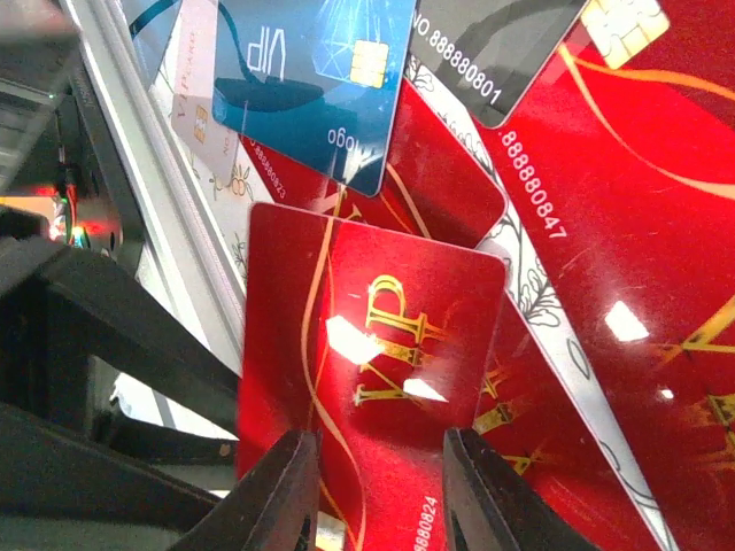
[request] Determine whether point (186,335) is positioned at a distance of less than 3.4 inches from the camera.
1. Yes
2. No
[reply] 2
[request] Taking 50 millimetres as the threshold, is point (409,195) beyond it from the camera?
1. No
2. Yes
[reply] 2
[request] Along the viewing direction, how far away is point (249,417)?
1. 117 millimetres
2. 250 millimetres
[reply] 1
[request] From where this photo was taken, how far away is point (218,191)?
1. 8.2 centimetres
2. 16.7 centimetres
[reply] 2
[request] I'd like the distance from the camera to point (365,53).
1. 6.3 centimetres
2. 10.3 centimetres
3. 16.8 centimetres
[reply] 2
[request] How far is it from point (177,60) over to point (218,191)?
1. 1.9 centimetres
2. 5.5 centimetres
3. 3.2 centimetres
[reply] 2
